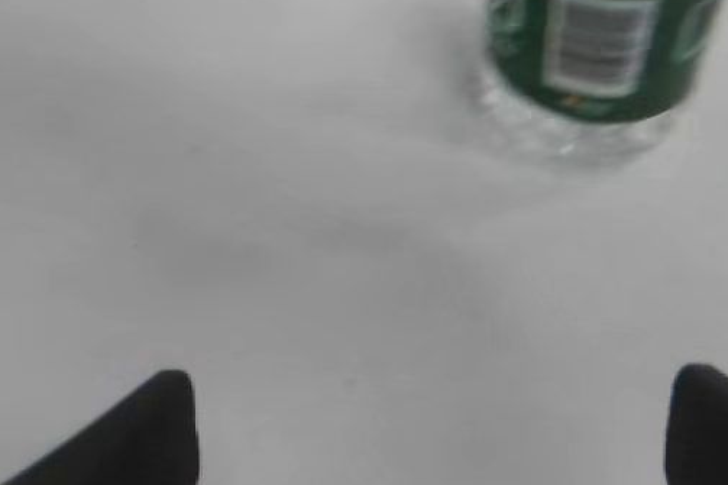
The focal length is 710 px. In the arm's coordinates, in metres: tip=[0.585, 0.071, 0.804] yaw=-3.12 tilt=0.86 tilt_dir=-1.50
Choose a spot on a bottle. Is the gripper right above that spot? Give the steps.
Bottle: pixel (599, 25)
Spot straight below the gripper: (441, 474)
Offset right in the image ≈ 0.044 m
Offset up in the image ≈ 0.109 m
Image right, in the arm's axes = (cos(yaw), sin(yaw)) = (cos(-3.12), sin(-3.12)) = (-1.000, -0.022)
Image up, in the arm's axes = (-sin(yaw), cos(yaw)) = (0.022, -1.000)
Move = offset right × image right + offset up × image up = 0.044 × (-1.000, -0.022) + 0.109 × (0.022, -1.000) = (-0.042, -0.110) m
Goal = tip + move = (0.585, 0.071) + (-0.042, -0.110) = (0.543, -0.039) m
Length of the move = √((-0.042)² + (-0.110)²) = 0.118 m
Lined up (within 0.02 m)? 0.118 ≥ 0.02, so no
